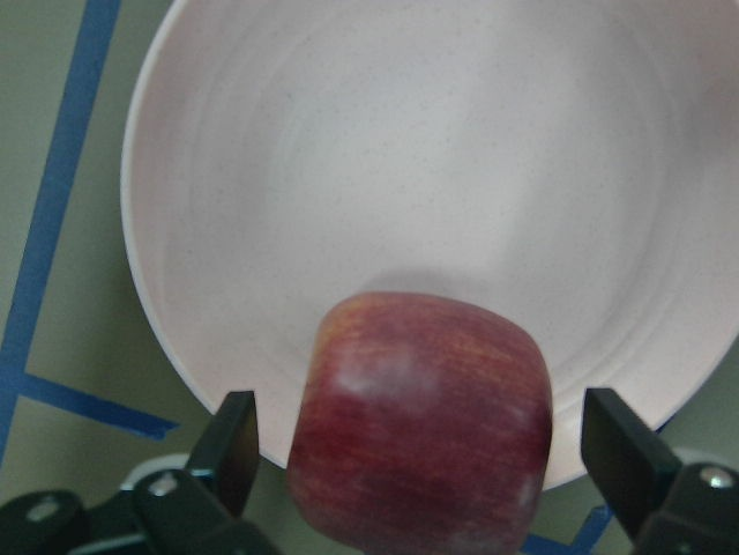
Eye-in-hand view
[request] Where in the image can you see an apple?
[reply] (422, 416)
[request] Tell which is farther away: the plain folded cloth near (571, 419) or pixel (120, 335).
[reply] Not in the image.
